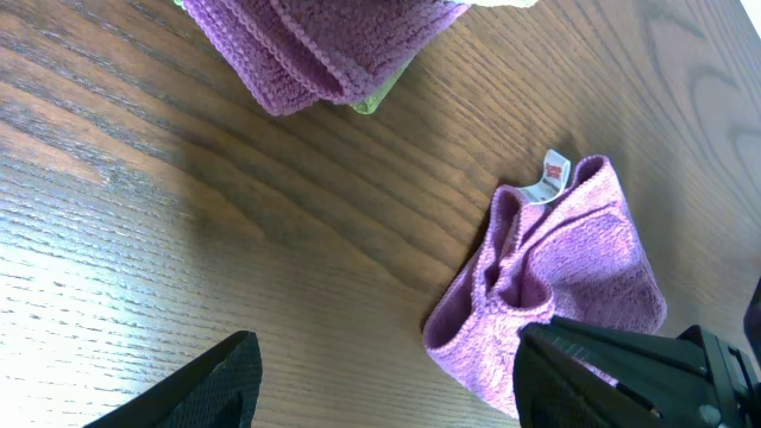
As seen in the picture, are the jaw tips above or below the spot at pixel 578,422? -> The jaw tips appear above the spot at pixel 578,422 in the picture.
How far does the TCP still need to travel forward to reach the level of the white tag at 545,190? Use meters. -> The white tag at 545,190 is 0.145 m ahead.
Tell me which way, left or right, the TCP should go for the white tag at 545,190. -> The white tag at 545,190? right.
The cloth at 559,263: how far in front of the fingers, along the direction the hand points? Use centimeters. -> Estimated 12.8 cm.
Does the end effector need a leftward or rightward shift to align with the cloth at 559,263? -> Confirmed: right.
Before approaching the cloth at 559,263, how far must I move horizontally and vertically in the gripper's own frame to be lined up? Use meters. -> Move the gripper 0.108 m to the right and 0.058 m down.
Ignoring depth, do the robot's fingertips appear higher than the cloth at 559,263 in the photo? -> No.
